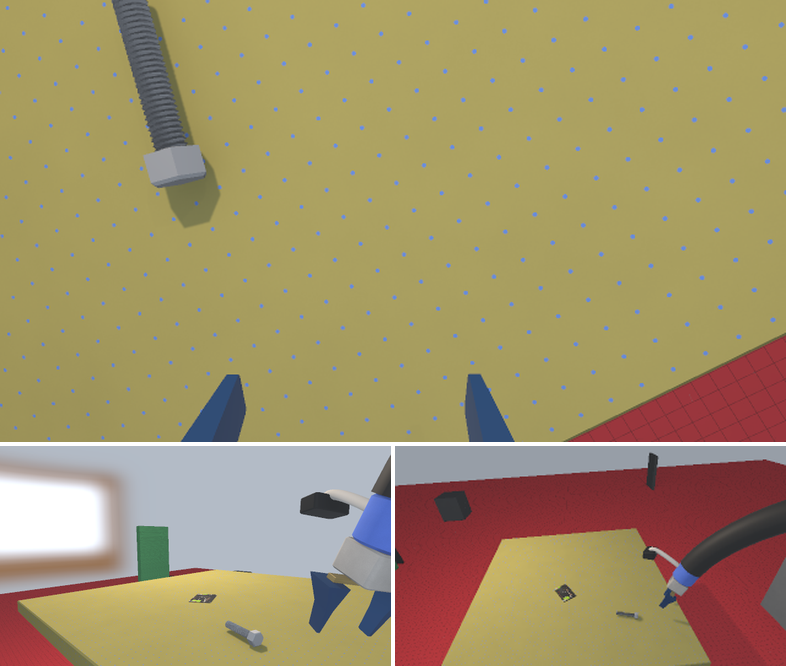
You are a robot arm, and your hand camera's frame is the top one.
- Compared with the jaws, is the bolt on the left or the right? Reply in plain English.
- Relative to the gripper, the bolt is on the left.
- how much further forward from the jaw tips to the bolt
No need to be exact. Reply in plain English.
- In the pointing direction, the distance still to close between the jaws and the bolt is 7 cm.
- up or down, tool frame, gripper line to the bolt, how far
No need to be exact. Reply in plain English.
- In the wrist view, the vertical jog that puts the tool tip in line with the bolt is 7 cm up.
